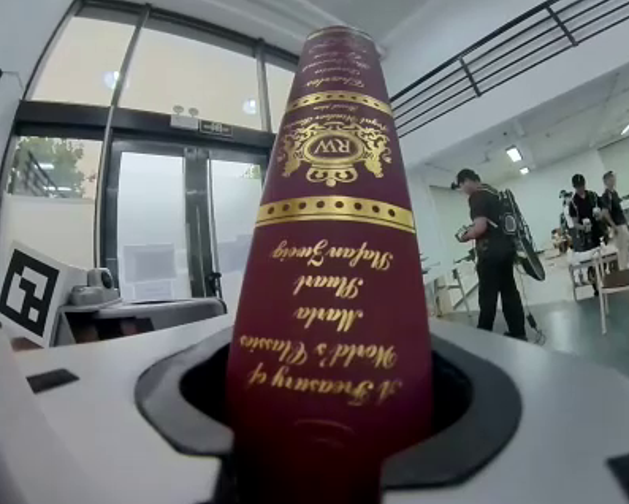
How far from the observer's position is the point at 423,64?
302.9 centimetres

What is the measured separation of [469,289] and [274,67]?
6121 mm

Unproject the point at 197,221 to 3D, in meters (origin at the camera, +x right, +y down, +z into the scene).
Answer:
(-1.115, -0.259, 2.147)

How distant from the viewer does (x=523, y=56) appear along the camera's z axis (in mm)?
1825

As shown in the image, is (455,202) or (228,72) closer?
(228,72)

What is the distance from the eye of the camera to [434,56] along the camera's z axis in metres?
2.836

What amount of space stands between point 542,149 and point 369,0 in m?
5.155

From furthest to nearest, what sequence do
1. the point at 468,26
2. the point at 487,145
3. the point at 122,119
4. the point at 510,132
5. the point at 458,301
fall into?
the point at 458,301, the point at 487,145, the point at 510,132, the point at 468,26, the point at 122,119

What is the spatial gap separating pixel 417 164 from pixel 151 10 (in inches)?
180.27

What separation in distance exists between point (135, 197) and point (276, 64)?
2.877 m

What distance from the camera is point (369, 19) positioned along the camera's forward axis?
3.008 meters

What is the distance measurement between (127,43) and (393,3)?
430.4cm

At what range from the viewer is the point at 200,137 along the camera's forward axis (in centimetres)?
211.7

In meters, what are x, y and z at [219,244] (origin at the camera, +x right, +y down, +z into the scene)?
(-0.922, -0.048, 2.267)

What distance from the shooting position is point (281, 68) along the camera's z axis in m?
3.000

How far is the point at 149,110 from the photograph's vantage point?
187.4 cm

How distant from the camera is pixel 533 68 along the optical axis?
172.2 cm

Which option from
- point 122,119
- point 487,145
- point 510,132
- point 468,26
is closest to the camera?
point 122,119

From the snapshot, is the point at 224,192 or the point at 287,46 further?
the point at 287,46

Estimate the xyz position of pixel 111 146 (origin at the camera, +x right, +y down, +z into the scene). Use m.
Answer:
(-1.884, -0.853, 1.675)

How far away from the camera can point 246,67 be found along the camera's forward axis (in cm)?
262.6

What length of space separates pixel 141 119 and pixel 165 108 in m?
0.328
